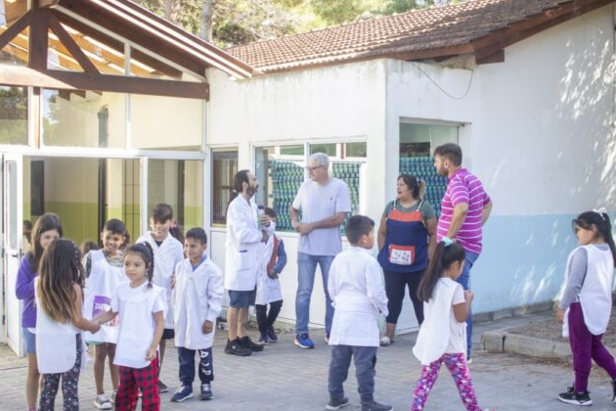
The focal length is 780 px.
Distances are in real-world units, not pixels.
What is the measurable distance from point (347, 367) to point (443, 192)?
4.18m

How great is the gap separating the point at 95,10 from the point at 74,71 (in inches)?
35.6

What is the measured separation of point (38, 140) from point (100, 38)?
5.48ft

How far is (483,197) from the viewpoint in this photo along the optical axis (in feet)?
24.6

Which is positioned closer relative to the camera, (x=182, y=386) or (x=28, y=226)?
(x=182, y=386)

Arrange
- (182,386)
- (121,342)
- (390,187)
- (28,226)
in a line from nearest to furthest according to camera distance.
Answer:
(121,342) < (182,386) < (390,187) < (28,226)

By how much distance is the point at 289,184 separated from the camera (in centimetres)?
1029

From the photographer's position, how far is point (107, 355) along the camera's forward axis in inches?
273

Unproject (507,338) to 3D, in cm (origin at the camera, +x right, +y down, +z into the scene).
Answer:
(212, 140, 822)

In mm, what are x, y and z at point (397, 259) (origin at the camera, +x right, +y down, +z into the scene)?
(940, 570, 8175)

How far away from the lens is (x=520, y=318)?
10.4 metres

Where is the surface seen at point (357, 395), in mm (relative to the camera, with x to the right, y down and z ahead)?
(422, 1624, 6642)

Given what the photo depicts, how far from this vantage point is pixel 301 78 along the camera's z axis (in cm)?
992

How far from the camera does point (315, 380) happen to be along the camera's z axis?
23.7 ft

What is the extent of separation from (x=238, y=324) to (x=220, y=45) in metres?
18.8

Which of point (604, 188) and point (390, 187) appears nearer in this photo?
point (390, 187)

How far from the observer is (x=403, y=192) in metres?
8.08

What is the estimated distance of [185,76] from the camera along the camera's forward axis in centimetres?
1117

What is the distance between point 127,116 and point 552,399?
658 centimetres

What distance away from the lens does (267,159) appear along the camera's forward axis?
34.8 ft

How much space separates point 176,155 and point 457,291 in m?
6.40

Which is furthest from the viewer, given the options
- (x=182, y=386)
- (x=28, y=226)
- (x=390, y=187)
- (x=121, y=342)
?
(x=28, y=226)

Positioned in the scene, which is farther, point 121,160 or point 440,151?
point 121,160
